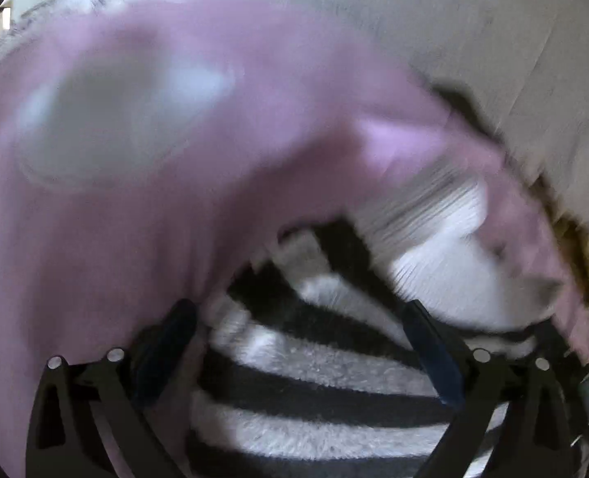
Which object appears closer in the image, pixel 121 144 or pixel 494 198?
pixel 121 144

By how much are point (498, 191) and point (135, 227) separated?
379mm

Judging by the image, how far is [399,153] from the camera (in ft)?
0.603

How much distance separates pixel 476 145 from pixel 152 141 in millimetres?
339

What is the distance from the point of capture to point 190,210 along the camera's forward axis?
103 mm

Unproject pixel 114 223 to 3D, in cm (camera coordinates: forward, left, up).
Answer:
(9.1, 7.9, 0.7)

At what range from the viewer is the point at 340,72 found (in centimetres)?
20.9

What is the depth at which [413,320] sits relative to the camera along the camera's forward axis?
0.095 m

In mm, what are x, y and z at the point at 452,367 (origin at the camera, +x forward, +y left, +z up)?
(61, -50, -41)

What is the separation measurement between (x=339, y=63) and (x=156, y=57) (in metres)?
0.178

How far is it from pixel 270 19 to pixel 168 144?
0.250 m

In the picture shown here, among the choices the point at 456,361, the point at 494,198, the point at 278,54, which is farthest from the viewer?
the point at 494,198

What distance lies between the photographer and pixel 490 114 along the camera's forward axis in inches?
12.00

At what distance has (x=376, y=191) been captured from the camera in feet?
0.530

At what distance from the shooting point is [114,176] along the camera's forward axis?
0.100m

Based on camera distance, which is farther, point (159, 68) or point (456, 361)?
point (159, 68)

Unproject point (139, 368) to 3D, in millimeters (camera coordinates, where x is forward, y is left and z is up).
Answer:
(62, 50, -41)

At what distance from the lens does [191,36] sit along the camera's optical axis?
165mm

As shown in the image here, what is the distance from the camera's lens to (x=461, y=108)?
326mm

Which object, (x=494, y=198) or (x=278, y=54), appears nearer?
(x=278, y=54)

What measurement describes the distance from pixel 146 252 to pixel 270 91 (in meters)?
0.106

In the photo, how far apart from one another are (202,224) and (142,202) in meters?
0.030

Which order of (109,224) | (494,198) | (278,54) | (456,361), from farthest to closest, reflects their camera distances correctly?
(494,198) > (278,54) > (109,224) > (456,361)
